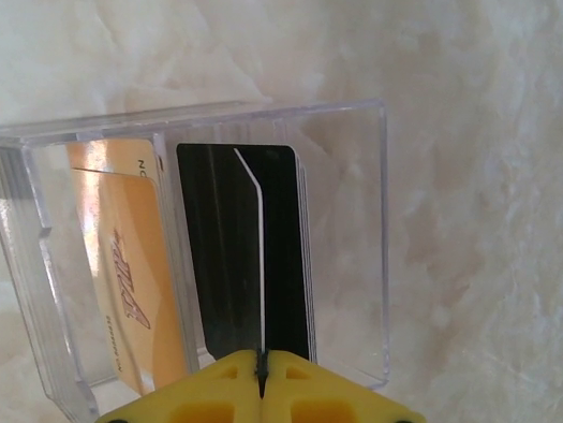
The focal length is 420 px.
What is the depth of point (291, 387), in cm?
7.4
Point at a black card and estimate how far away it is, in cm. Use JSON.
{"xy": [219, 189], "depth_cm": 13.1}
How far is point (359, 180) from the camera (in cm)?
20.7
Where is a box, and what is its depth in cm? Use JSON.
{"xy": [254, 188], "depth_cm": 11.3}
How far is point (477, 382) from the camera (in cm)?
28.6
